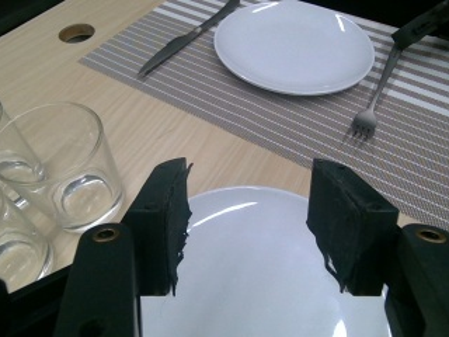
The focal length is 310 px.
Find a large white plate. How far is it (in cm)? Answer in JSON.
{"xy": [289, 45], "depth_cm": 40.4}
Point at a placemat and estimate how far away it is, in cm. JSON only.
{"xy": [411, 160], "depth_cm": 30.4}
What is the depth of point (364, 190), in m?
0.082
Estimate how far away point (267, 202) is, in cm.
25.5
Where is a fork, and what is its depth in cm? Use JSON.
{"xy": [364, 124], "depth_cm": 32.9}
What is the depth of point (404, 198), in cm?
27.8
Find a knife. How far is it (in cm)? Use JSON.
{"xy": [176, 45], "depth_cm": 40.5}
